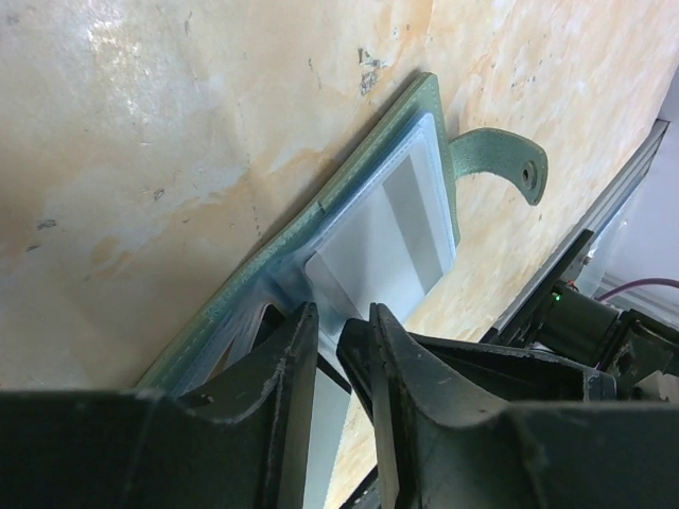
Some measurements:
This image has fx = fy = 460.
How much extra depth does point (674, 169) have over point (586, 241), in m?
About 0.125 m
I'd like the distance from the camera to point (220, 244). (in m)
About 0.117 m
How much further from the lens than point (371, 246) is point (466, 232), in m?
About 0.080 m
